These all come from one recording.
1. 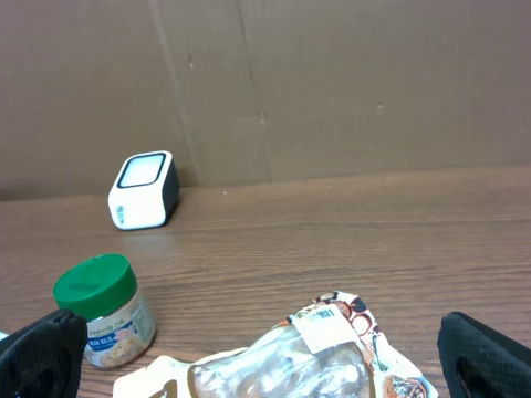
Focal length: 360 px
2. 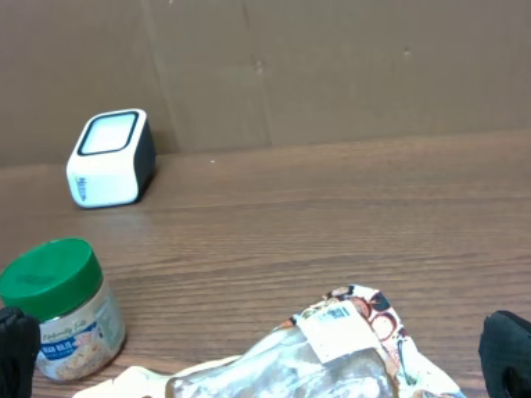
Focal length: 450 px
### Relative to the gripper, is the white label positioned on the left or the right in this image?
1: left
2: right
2

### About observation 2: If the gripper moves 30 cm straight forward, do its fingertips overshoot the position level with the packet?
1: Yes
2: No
1

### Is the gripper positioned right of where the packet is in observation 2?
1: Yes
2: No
2

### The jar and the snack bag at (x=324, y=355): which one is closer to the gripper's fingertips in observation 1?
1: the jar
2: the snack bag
2

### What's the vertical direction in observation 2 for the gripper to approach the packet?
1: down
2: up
1

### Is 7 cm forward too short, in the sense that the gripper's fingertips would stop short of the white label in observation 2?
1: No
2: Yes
2

